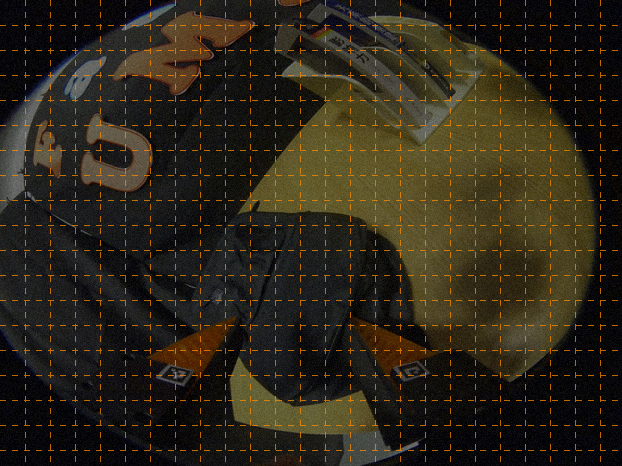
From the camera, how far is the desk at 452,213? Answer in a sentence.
The range from the camera to the desk at 452,213 is 0.190 m.

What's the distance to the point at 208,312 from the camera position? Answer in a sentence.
The z-distance from the camera to the point at 208,312 is 0.372 m.

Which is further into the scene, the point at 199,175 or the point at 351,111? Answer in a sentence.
Between the point at 199,175 and the point at 351,111, the more distant from the lens is the point at 199,175.

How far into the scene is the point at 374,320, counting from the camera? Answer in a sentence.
The scene depth at the point at 374,320 is 0.162 m.

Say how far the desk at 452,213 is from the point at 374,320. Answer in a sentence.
The distance separating the desk at 452,213 and the point at 374,320 is roughly 0.152 m.

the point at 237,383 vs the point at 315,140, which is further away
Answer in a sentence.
Ranking the point at 237,383 and the point at 315,140 by depth, the farther comes out as the point at 315,140.

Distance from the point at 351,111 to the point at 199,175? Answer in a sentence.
The real-world distance between the point at 199,175 and the point at 351,111 is approximately 0.549 m.

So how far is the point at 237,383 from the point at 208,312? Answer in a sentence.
As the crow flies, the point at 237,383 to the point at 208,312 is 0.204 m.

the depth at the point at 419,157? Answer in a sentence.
By my estimate, the point at 419,157 is 0.245 m from the camera.

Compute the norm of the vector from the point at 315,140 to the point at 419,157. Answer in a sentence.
Measured point to point, the point at 315,140 and the point at 419,157 are 0.343 m apart.

